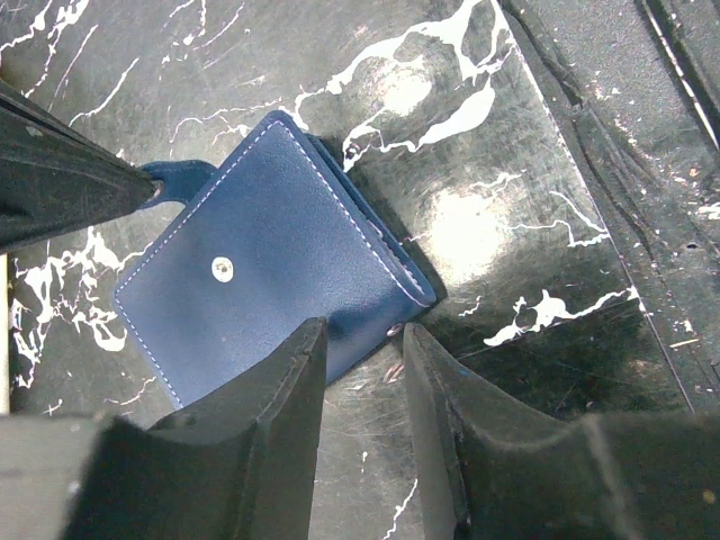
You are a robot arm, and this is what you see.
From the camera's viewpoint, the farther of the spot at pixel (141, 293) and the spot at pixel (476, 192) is the spot at pixel (141, 293).
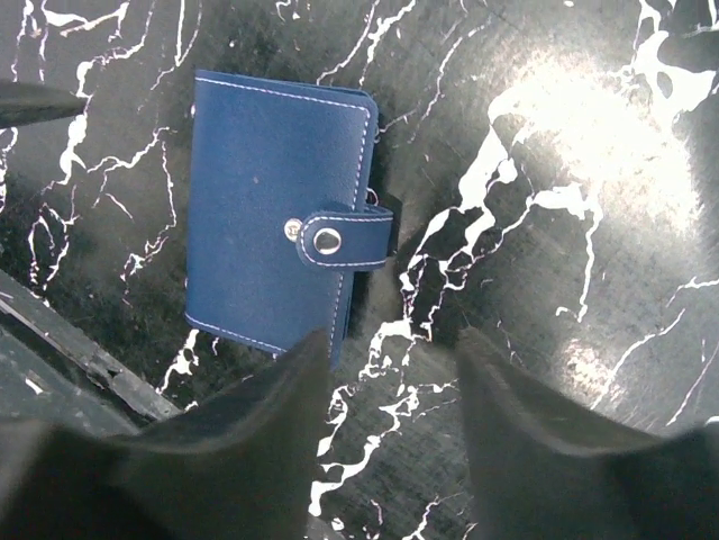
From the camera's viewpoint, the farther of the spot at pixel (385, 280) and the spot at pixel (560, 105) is the spot at pixel (385, 280).
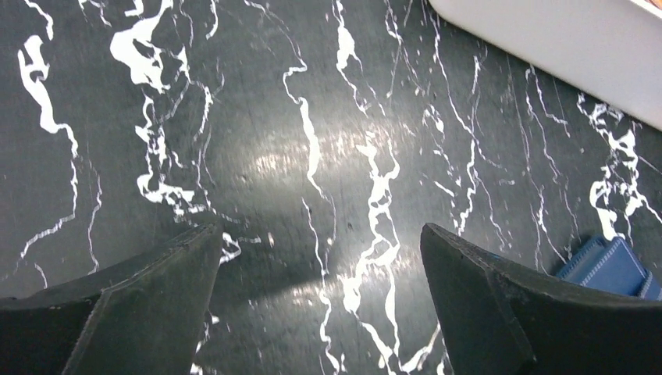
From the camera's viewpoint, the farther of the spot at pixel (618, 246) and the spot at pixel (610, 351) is the spot at pixel (618, 246).
